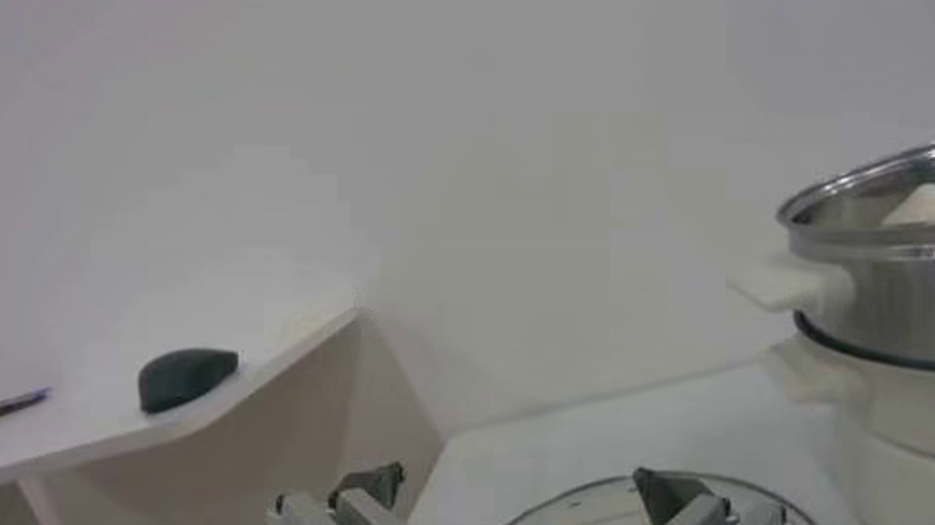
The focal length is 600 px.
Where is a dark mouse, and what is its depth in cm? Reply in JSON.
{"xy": [183, 372], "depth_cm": 53.0}
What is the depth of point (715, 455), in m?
0.556
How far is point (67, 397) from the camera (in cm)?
83.4
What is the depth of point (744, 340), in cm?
70.0
